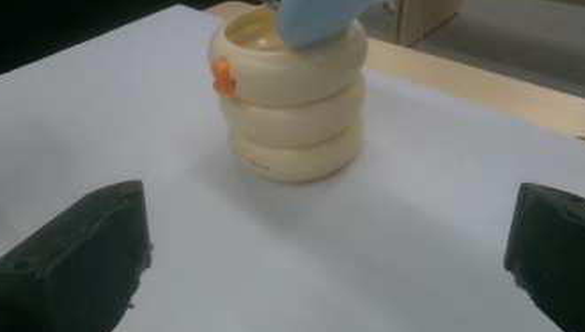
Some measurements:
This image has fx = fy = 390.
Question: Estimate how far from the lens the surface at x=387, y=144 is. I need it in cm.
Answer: 30.6

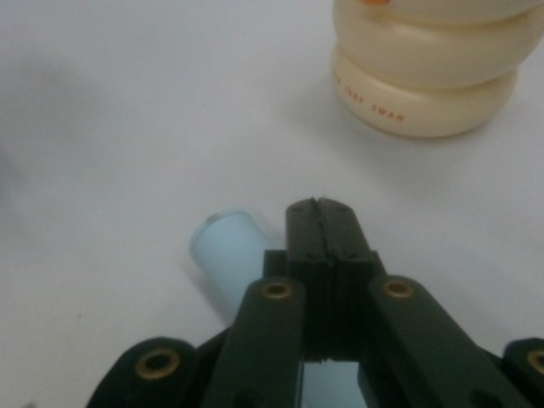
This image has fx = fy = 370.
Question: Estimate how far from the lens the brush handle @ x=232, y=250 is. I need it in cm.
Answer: 15.7

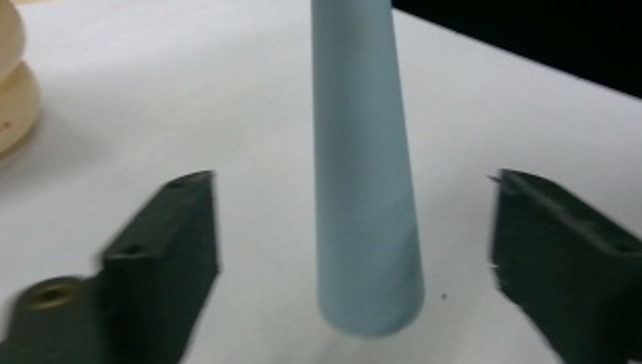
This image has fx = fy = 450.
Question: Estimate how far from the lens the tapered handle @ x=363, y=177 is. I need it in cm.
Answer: 12.5

